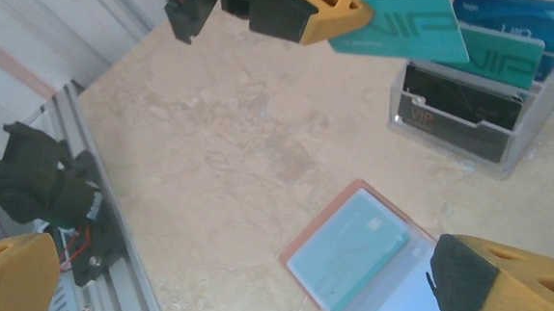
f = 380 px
- Could the gripper sweep through the whole right half of the photo and hit the teal credit card at (413, 25)?
= yes
- Suppose the image were accidentally flipped horizontally. Would the blue card at (516, 15) then show up to the right or left of the teal credit card at (413, 25)?
= left
